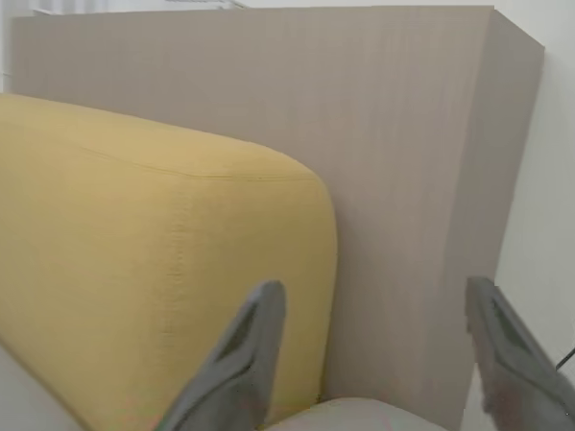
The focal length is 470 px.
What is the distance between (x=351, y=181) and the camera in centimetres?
72.9

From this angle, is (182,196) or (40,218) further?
(40,218)

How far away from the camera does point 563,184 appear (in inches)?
30.03

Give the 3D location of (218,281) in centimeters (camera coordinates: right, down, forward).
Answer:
(-7.7, 7.6, 55.2)

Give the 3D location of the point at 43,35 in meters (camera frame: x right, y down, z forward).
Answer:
(-0.656, -0.490, 1.434)

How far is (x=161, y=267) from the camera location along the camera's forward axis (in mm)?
534

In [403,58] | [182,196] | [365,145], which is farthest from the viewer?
[365,145]

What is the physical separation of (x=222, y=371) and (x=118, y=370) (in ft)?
1.819

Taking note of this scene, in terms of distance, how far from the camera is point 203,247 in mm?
540

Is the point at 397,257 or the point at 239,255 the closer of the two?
the point at 239,255

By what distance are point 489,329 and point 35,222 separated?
0.737m

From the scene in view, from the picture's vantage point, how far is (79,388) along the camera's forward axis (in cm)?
64.6

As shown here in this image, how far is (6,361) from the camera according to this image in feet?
2.335

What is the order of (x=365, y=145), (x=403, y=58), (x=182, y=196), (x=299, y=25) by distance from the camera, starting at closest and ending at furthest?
(x=182, y=196) → (x=403, y=58) → (x=365, y=145) → (x=299, y=25)

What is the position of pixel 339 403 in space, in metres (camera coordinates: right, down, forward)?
(0.071, 0.265, 0.640)

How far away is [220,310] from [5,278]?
1.421 ft

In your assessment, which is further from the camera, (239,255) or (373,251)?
(373,251)

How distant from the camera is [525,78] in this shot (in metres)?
0.712

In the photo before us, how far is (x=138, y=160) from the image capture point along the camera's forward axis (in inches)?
23.62

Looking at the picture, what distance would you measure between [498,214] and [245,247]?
1.473ft

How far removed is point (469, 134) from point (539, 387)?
0.588m

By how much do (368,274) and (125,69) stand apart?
77.5 cm

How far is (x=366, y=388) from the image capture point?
2.382 feet
